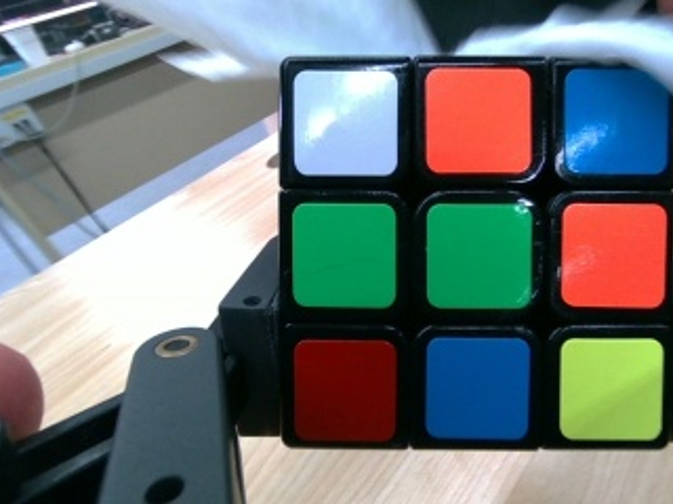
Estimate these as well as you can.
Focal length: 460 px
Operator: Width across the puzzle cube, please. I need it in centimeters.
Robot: Probably around 6.2 centimetres.
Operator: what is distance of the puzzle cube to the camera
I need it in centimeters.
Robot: Maybe 7.2 centimetres.
